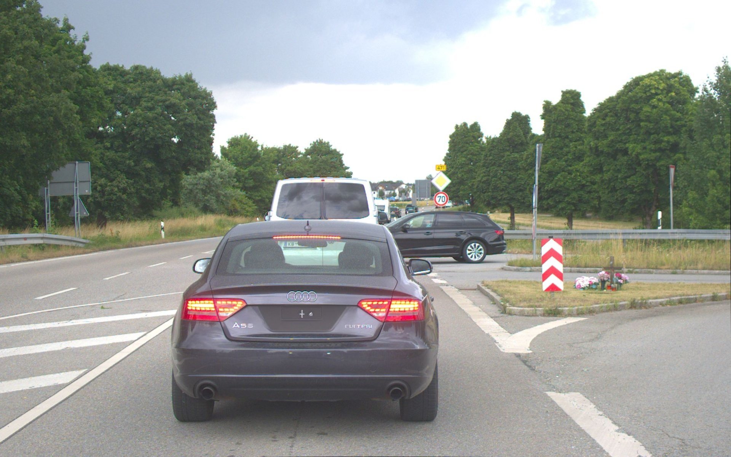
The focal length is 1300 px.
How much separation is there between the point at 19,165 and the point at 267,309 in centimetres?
4579

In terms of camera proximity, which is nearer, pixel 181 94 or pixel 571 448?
pixel 571 448

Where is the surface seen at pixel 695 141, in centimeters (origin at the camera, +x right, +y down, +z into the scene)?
(1618, -396, 6346)

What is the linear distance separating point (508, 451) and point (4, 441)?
3.22 metres

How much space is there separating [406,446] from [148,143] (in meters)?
69.2

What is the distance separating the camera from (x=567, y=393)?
10.6m

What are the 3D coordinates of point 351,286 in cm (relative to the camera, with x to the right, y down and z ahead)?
(-7, 39, 819)

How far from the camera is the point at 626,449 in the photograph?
8253 millimetres

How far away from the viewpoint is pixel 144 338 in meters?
14.8

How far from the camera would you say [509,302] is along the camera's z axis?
19.2 meters

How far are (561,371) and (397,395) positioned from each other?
13.9ft

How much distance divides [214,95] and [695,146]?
28824 millimetres

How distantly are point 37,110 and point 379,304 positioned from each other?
36636 mm

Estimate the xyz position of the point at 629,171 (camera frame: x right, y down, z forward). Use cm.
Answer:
(1469, -283, 7181)

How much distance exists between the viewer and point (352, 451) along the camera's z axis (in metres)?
8.10

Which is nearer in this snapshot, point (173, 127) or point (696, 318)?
point (696, 318)

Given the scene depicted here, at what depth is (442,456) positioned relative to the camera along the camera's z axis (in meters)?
7.97

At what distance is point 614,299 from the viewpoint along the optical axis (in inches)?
748

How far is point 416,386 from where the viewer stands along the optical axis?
8.09 metres

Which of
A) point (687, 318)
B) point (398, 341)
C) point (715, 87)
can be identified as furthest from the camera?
point (715, 87)

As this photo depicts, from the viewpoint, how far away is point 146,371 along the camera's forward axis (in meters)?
12.0

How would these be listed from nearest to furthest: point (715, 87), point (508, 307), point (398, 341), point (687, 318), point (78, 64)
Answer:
point (398, 341) → point (687, 318) → point (508, 307) → point (78, 64) → point (715, 87)

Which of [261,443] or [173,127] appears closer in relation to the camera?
[261,443]
